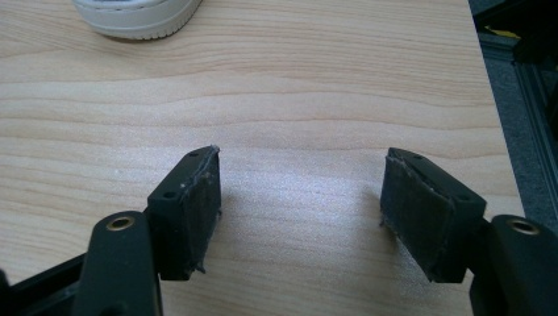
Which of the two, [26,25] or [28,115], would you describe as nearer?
[28,115]

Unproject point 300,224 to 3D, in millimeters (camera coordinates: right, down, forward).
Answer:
(8, 24, 104)

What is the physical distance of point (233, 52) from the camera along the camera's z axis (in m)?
0.15

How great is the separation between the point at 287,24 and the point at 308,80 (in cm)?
4.3

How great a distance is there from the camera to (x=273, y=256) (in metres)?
0.10

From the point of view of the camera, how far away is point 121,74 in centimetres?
13.8

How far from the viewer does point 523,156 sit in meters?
0.88

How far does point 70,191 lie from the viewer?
0.11 metres

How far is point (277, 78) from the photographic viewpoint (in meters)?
0.14

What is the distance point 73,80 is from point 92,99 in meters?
0.02

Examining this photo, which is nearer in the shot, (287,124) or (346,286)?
(346,286)

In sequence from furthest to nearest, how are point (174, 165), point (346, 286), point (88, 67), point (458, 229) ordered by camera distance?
point (88, 67) → point (174, 165) → point (346, 286) → point (458, 229)

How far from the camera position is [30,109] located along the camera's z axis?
127 millimetres

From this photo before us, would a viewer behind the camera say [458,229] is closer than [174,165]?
Yes

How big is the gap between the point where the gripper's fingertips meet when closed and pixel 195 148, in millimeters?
45

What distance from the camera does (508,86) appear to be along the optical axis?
39.87 inches

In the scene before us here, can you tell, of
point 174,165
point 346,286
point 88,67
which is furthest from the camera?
point 88,67

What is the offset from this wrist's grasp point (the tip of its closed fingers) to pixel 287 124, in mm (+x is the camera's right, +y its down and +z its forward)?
(-5, -21, 12)

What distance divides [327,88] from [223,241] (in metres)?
0.08

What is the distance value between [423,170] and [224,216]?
0.222 ft

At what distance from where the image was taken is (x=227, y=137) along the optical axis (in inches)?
4.77

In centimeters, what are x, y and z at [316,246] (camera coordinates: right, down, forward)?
(1.3, 3.1, 10.0)

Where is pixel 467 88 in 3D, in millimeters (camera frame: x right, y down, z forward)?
(91, -33, 136)

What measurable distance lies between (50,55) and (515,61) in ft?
4.61

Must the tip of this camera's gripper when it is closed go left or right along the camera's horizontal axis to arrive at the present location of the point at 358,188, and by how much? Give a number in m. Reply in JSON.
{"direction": "right", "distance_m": 0.022}

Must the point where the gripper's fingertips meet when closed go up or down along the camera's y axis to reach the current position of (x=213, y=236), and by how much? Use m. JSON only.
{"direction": "down", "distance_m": 0.021}

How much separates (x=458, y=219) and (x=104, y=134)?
0.426 ft
